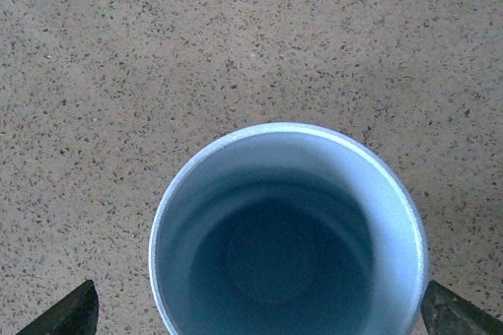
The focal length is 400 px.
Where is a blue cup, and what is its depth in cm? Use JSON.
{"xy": [289, 251], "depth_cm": 21.2}
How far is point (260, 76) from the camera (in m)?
0.230
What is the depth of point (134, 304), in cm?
21.5
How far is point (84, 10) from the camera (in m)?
0.248
